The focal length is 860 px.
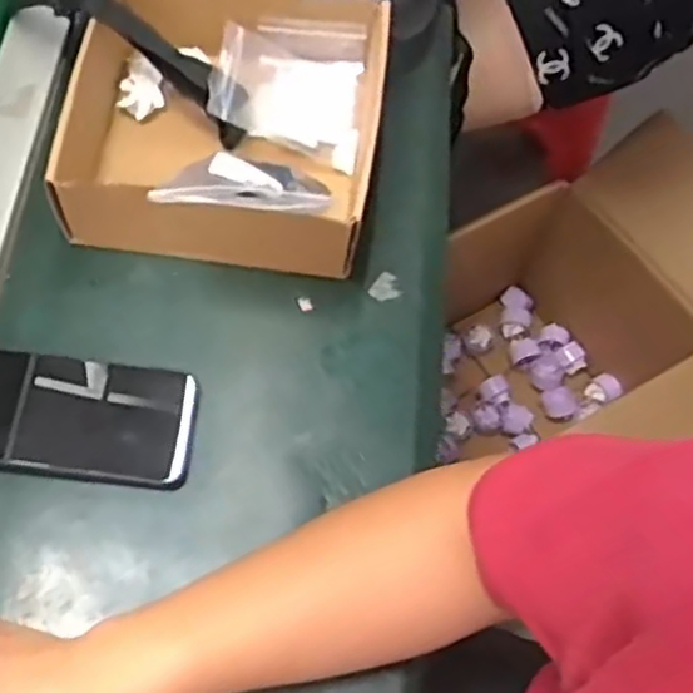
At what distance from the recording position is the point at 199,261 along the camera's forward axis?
0.599m

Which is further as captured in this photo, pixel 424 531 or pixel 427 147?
pixel 427 147

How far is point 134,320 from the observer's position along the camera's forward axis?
0.565 metres

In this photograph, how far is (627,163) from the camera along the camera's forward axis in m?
1.131

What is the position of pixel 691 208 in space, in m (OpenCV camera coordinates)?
(0.414, -0.168, 1.114)

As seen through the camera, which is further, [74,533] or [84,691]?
[74,533]

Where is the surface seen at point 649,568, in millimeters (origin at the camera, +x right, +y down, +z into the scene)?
(97, 72, 295)

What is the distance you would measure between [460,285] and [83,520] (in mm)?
1031

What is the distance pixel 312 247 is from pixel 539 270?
2.651ft

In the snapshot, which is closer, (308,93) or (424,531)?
(424,531)

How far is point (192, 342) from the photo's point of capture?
56.3 centimetres

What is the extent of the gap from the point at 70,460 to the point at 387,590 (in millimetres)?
207

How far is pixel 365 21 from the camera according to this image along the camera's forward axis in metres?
0.632

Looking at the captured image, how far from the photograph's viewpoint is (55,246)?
586 millimetres

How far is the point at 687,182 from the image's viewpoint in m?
1.115

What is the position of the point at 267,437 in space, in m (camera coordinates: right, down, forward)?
(-0.050, 0.057, 0.535)

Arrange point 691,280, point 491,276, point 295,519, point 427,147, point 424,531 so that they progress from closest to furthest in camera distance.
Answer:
point 424,531 → point 295,519 → point 427,147 → point 691,280 → point 491,276

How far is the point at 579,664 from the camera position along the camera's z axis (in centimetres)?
36.1

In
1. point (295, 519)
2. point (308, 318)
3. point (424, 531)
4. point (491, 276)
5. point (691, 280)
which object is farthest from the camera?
point (491, 276)

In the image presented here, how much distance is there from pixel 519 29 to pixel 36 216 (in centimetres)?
62.8

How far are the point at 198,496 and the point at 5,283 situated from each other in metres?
0.203

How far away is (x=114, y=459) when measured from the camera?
51.5cm

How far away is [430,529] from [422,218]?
0.821 ft
